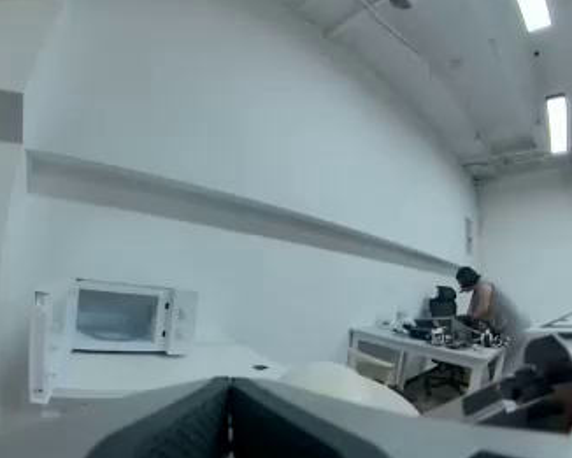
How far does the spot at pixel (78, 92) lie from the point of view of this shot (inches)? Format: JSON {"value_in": 32.7}
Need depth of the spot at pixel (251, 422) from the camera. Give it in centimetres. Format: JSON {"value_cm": 8.5}
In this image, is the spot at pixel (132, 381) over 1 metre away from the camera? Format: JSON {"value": false}
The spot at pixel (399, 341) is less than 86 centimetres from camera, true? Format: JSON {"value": false}
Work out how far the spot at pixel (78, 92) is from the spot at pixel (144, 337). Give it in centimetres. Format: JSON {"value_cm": 104.7}
